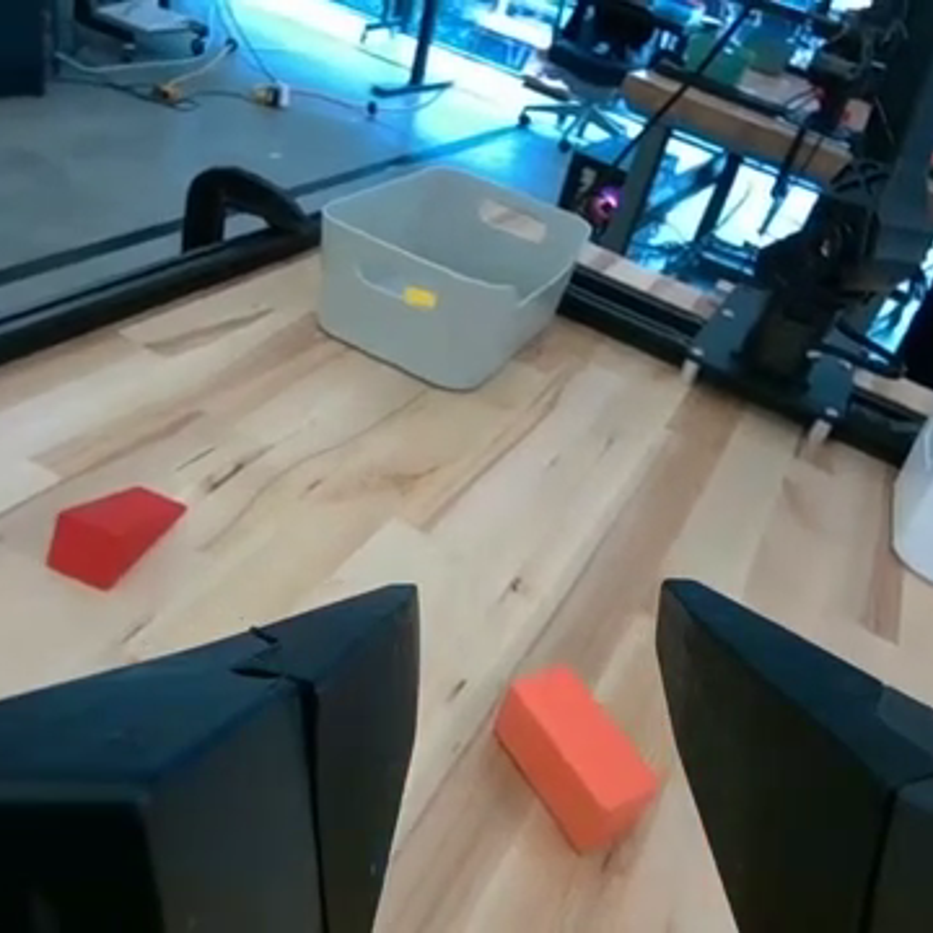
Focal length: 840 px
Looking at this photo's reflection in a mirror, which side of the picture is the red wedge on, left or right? right
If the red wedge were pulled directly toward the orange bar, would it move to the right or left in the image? right
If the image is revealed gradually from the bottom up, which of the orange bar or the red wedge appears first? the orange bar
